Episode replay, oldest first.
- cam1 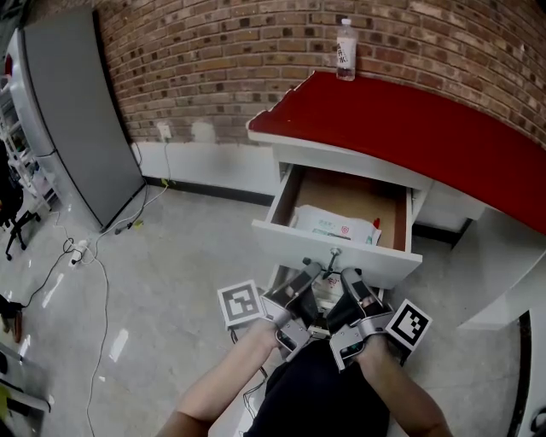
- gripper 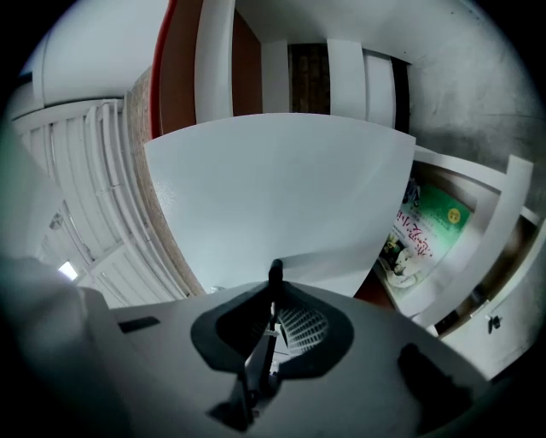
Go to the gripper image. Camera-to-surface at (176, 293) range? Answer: The surface at (176, 293) lies at roughly 176.7 cm from the camera.
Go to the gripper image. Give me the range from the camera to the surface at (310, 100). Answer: The range from the camera to the surface at (310, 100) is 50.2 cm.
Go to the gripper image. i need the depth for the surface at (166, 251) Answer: As far as I can tell, the surface at (166, 251) is 160.0 cm from the camera.
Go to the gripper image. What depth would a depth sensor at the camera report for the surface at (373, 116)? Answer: The picture puts the surface at (373, 116) at a depth of 40.8 cm.
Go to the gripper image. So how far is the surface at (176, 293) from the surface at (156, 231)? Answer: Measured in 3D, the distance from the surface at (176, 293) to the surface at (156, 231) is 121.5 cm.
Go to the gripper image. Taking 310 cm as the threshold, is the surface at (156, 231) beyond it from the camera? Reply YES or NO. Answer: NO.
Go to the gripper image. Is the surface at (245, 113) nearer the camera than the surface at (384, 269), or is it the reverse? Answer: Of the surface at (245, 113) and the surface at (384, 269), the shallower in depth is the surface at (384, 269).
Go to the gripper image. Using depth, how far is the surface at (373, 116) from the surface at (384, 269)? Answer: Measured point to point, the surface at (373, 116) and the surface at (384, 269) are 63.2 cm apart.
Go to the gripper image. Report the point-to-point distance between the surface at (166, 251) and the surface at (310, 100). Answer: A string stretched from the surface at (166, 251) to the surface at (310, 100) would measure 242.3 cm.
